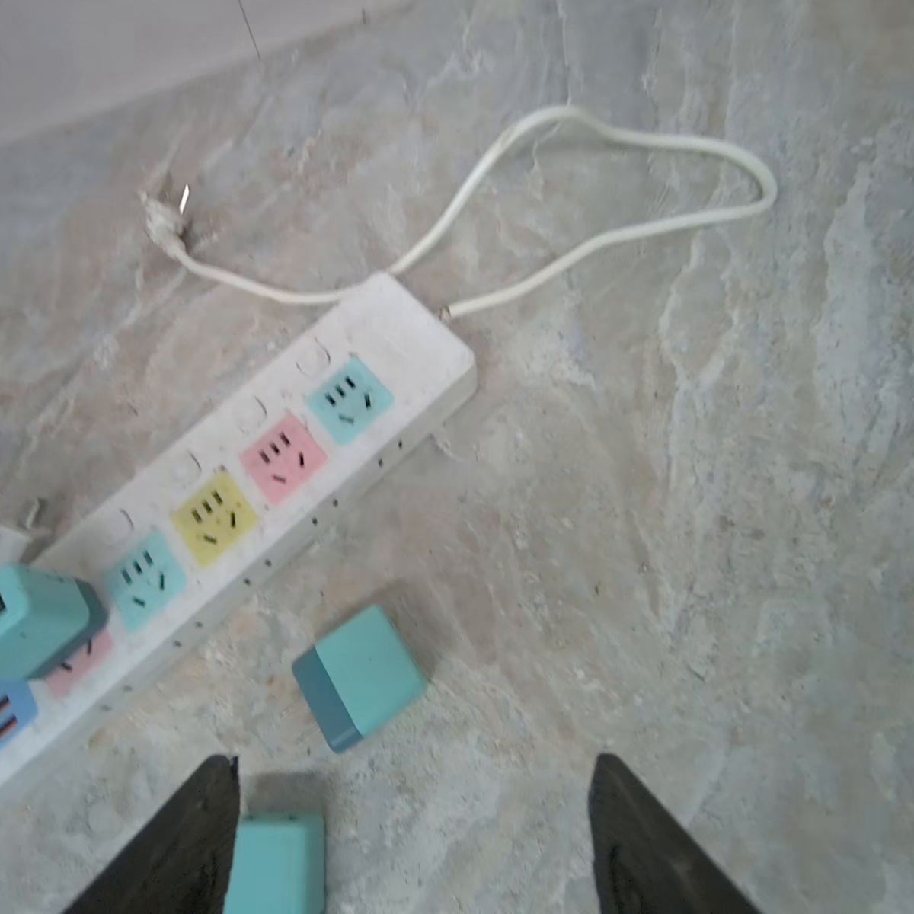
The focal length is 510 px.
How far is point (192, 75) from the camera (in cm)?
42.7
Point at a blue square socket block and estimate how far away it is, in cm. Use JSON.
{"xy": [358, 674], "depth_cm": 22.0}
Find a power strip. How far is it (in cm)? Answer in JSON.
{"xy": [251, 484], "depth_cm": 25.9}
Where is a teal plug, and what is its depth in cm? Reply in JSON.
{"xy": [33, 614], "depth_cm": 21.4}
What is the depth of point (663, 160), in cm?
32.1
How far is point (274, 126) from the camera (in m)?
0.404
